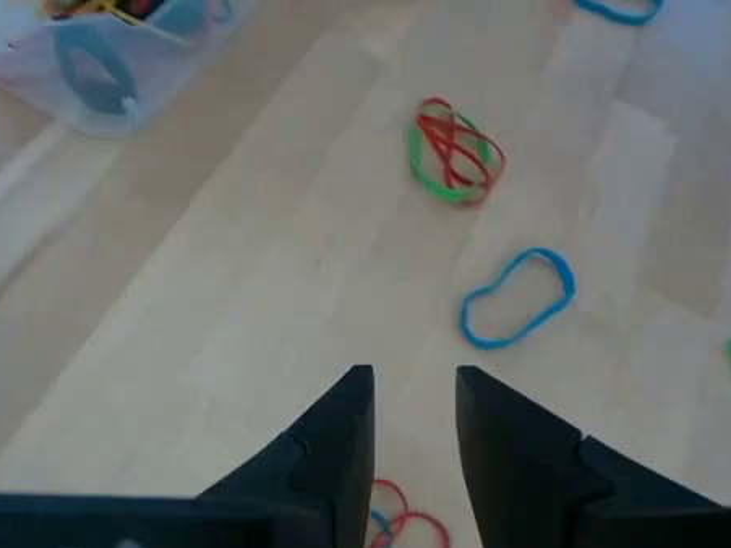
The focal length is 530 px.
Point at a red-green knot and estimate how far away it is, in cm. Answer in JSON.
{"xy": [454, 149], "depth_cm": 31.1}
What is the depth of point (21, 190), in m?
0.266
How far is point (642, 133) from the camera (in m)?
0.337
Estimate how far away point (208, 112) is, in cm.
30.0
